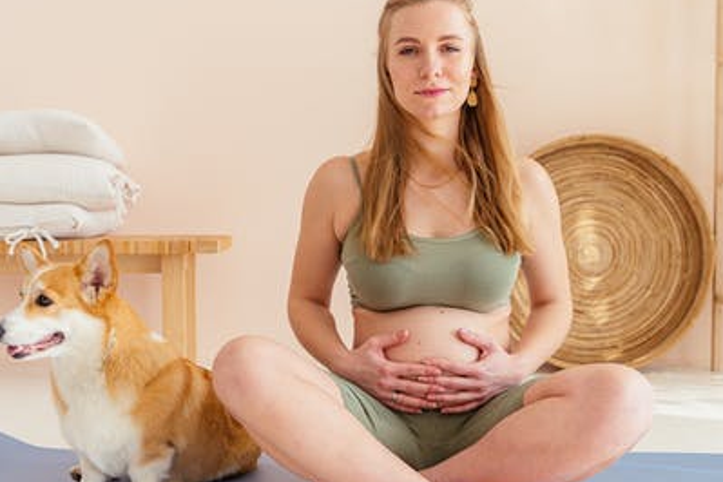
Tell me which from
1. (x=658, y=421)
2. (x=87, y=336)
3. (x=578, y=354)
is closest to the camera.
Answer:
(x=87, y=336)

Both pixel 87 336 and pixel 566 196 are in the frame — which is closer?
pixel 87 336

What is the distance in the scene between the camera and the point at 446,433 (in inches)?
71.7

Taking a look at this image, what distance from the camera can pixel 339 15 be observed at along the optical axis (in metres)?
3.39

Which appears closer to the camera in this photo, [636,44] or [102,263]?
[102,263]

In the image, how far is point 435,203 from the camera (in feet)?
6.30

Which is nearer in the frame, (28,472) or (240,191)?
(28,472)

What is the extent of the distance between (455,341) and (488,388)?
8cm

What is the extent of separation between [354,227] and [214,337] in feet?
5.27

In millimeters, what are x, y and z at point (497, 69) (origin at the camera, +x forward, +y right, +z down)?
(3396, 370, -466)

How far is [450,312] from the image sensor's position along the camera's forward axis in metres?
1.85

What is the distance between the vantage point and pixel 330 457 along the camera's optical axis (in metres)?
1.60

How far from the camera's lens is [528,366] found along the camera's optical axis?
1.83 meters

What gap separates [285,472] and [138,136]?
1.62 metres

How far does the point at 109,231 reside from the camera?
3.21 metres

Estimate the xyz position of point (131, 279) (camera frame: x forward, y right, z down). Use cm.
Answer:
(343, -63, 11)

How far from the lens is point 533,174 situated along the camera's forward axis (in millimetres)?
1967

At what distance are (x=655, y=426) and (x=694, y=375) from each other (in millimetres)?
793

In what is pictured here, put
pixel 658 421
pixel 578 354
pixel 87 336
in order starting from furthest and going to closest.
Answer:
1. pixel 578 354
2. pixel 658 421
3. pixel 87 336

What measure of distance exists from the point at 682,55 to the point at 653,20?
0.12 metres

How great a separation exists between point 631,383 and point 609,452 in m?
0.10

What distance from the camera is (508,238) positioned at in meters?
1.86

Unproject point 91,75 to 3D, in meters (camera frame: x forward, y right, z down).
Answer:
(3.41, -0.73, -0.45)
